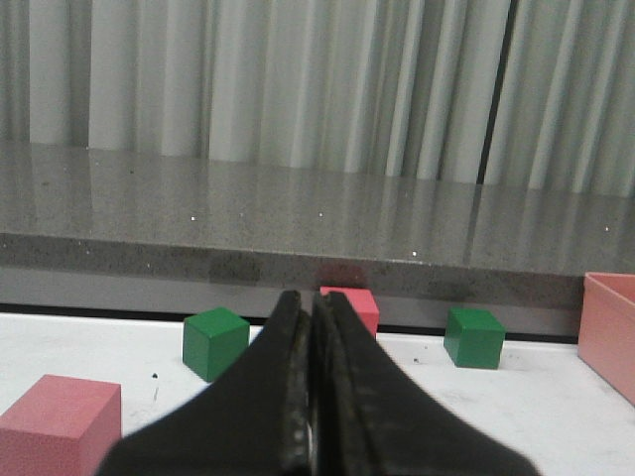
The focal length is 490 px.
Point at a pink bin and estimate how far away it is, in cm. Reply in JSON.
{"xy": [607, 327], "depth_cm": 54.1}
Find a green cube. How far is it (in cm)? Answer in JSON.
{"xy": [474, 336], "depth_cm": 53.8}
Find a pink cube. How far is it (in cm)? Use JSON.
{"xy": [58, 431], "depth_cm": 31.1}
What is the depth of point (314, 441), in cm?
10.0
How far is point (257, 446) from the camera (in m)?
0.057
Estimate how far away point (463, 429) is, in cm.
6.5
